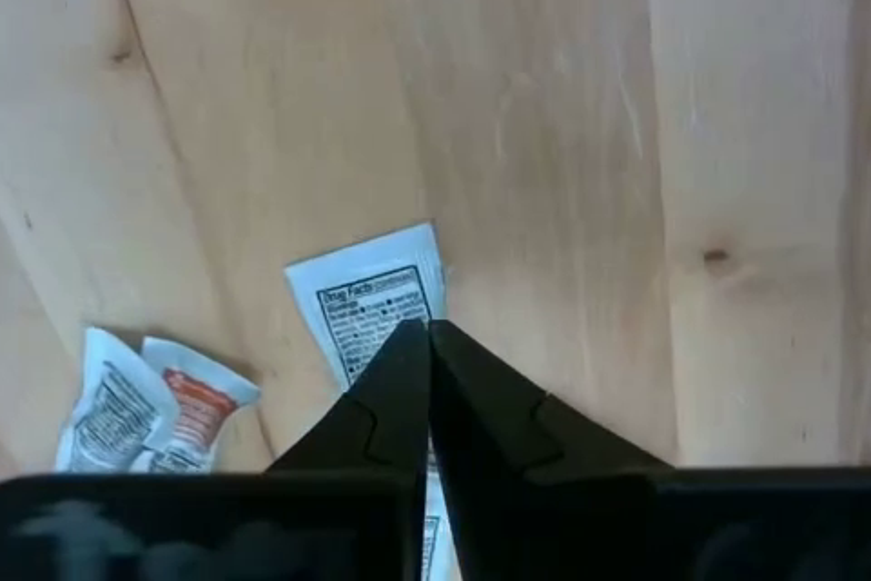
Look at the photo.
Report fingertip-to-white printed packet located at (x=120, y=423) range.
=> That's about 7.8 cm.
Report fingertip-to-orange label located at (x=205, y=405) range.
=> That's about 6.0 cm.
